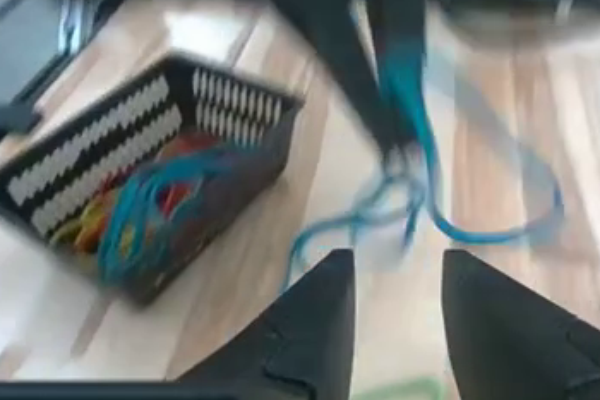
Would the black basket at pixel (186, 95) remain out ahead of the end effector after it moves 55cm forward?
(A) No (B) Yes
A
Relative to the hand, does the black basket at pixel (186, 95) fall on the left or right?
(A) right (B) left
B
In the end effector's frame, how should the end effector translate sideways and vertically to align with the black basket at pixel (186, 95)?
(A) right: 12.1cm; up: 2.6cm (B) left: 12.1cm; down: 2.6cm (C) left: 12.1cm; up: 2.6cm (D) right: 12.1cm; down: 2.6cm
B
